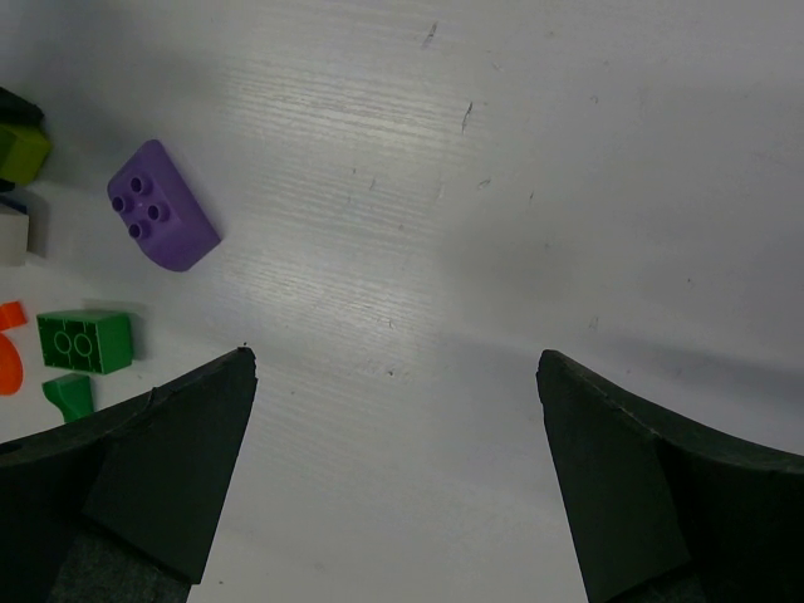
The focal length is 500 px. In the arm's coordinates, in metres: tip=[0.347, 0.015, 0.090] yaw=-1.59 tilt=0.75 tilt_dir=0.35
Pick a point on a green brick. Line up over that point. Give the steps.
Green brick: at (82, 339)
Going straight down, the gripper lands at: (458, 308)
Gap right in the picture ≈ -0.213 m
Gap up in the picture ≈ -0.029 m
Picture right, in the arm's axes = (cos(yaw), sin(yaw)) = (cos(-1.59), sin(-1.59)) = (-0.019, -1.000)
Picture up, in the arm's axes = (-sin(yaw), cos(yaw)) = (1.000, -0.019)
Move = gap right × picture right + gap up × picture up = -0.213 × (-0.019, -1.000) + (-0.029) × (1.000, -0.019) = (-0.025, 0.214) m
Goal = tip + move = (0.347, 0.015) + (-0.025, 0.214) = (0.322, 0.229) m
Length of the move = √((-0.025)² + 0.214²) = 0.215 m
Lined up before the move (within 0.02 m)? 0.215 ≥ 0.02, so no
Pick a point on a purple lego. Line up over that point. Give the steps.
Purple lego: at (163, 216)
Going straight down, the gripper lands at: (458, 308)
Gap right in the picture ≈ -0.143 m
Gap up in the picture ≈ 0.040 m
Picture right, in the arm's axes = (cos(yaw), sin(yaw)) = (cos(-1.59), sin(-1.59)) = (-0.019, -1.000)
Picture up, in the arm's axes = (-sin(yaw), cos(yaw)) = (1.000, -0.019)
Move = gap right × picture right + gap up × picture up = -0.143 × (-0.019, -1.000) + 0.040 × (1.000, -0.019) = (0.043, 0.142) m
Goal = tip + move = (0.347, 0.015) + (0.043, 0.142) = (0.390, 0.157) m
Length of the move = √(0.043² + 0.142²) = 0.148 m
Lined up before the move (within 0.02 m)? 0.148 ≥ 0.02, so no
